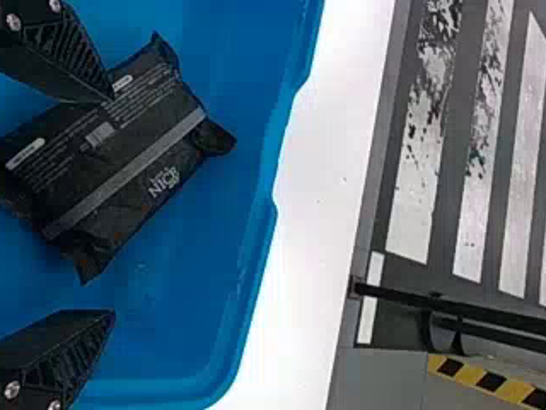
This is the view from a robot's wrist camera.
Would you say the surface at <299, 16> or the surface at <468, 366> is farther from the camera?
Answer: the surface at <468, 366>
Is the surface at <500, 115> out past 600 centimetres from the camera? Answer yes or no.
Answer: no
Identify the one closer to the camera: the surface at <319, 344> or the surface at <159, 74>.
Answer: the surface at <159, 74>
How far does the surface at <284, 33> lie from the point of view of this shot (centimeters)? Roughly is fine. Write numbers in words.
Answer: twenty-four centimetres
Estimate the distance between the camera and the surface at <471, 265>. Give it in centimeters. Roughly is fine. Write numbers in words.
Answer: two hundred thirty-nine centimetres
